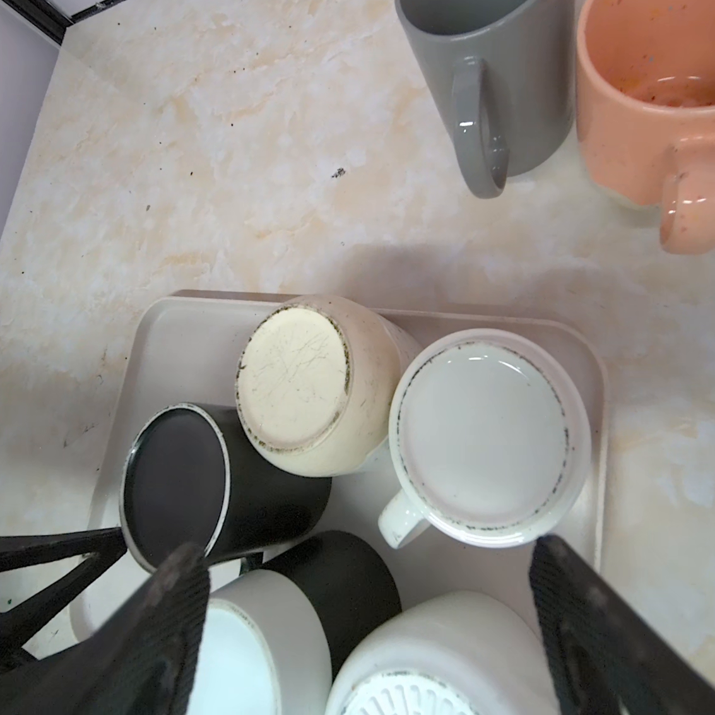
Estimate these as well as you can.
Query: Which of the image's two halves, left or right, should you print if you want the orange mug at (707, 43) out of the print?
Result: left
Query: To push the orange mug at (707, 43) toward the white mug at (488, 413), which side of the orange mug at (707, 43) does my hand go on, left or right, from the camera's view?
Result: right
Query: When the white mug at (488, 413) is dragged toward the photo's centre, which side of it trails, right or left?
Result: right
